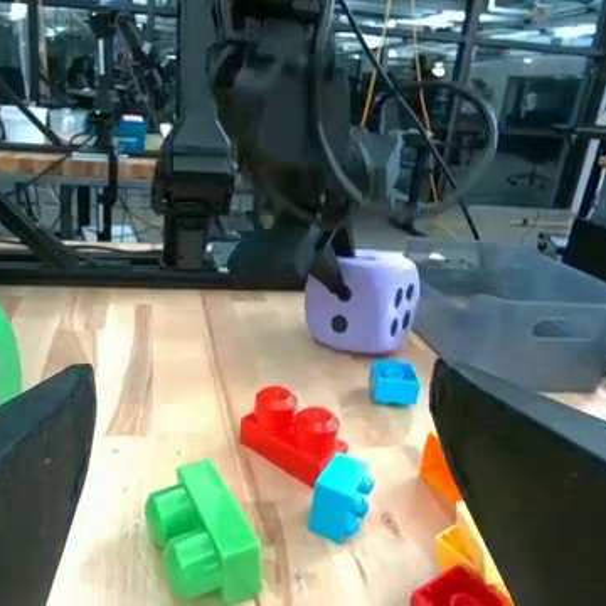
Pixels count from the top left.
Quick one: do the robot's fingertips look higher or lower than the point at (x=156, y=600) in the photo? Higher.
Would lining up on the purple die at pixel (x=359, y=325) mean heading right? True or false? True.
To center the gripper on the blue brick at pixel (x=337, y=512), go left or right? Right.
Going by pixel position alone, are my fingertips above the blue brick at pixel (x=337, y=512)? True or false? True.
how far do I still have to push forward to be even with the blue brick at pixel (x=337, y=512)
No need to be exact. Approx. 13 centimeters.
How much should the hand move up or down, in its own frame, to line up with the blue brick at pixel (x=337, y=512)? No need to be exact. 15 centimeters down.
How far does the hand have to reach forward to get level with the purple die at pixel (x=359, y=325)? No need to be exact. Approx. 35 centimeters.
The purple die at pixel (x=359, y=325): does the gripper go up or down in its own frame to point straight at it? Down.
